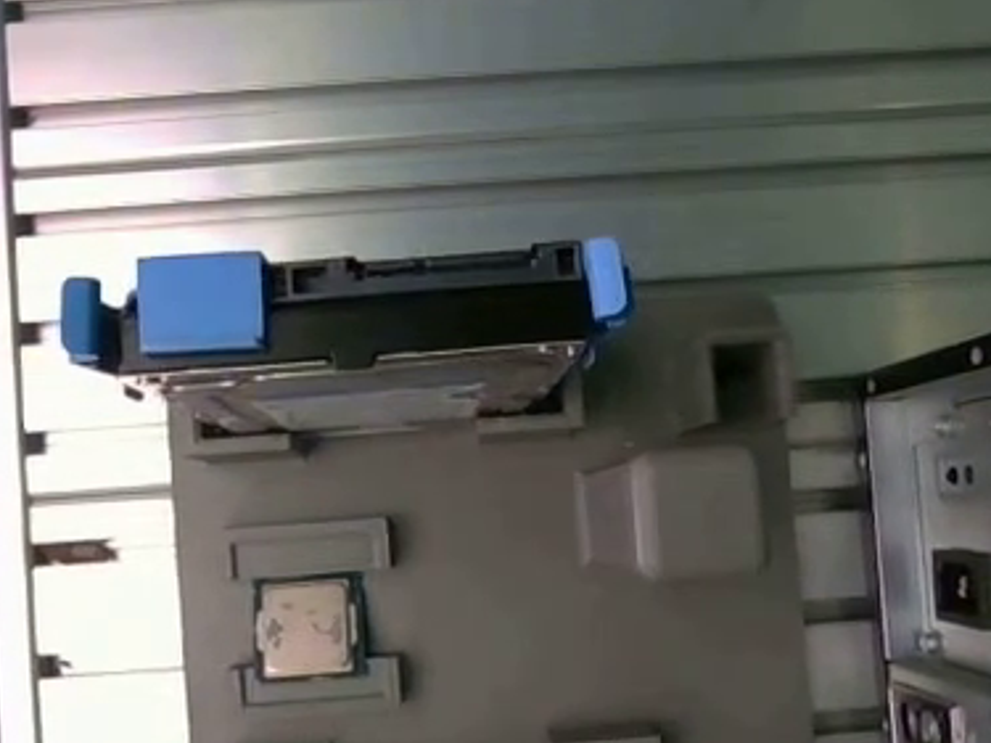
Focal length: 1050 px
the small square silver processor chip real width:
0.03 m
